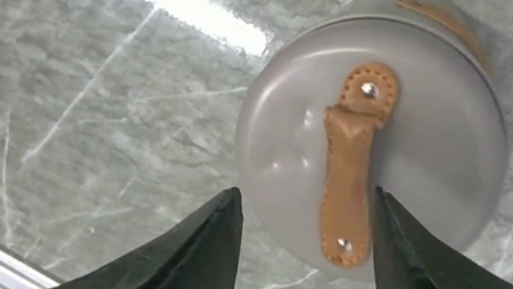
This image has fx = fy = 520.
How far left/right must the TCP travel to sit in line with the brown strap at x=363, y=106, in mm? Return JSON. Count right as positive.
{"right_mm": 19}
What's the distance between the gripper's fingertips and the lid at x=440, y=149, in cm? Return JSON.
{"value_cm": 6.4}
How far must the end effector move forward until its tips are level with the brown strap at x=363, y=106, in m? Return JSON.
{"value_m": 0.044}
